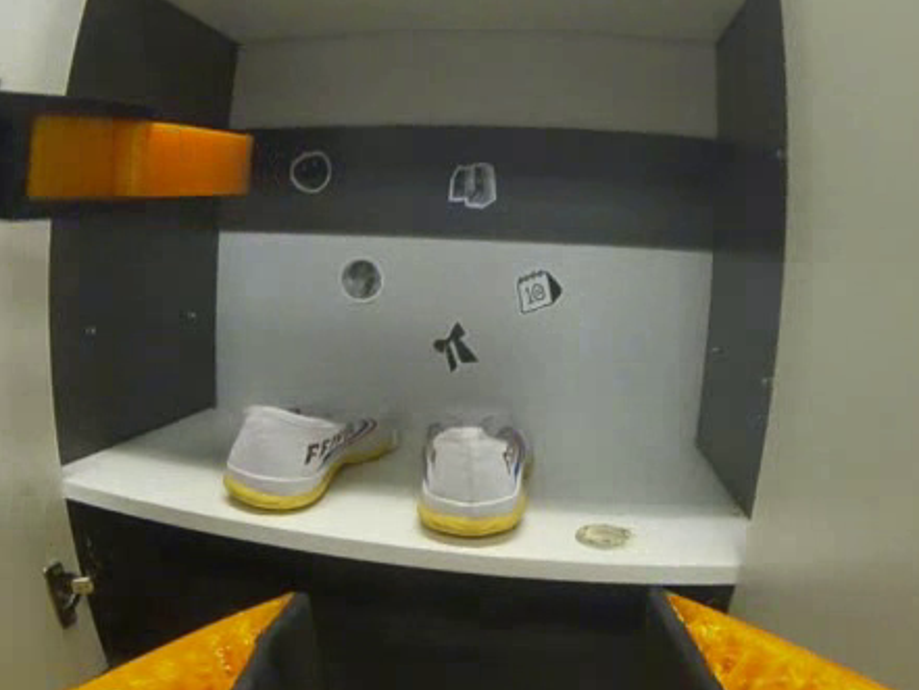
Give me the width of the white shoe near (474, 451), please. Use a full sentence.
The width of the white shoe near (474, 451) is 6.0 centimetres.
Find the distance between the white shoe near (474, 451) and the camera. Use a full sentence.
The camera depth at the white shoe near (474, 451) is 37.0 centimetres.
